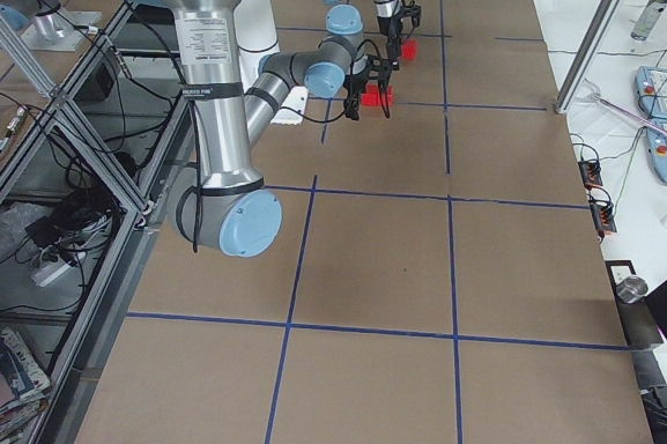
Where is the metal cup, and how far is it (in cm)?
(629, 288), 108.5 cm
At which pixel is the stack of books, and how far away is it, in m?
(24, 386), 1.533 m
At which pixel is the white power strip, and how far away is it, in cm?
(51, 272), 187.7 cm
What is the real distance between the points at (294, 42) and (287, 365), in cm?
122.9
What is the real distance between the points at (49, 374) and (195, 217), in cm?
144.4
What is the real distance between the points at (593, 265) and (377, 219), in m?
0.581
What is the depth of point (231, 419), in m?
0.908
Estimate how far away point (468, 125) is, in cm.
140.8
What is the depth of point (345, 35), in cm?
90.5
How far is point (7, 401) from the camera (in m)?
1.476
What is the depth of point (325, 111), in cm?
144.6
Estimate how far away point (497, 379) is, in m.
0.954
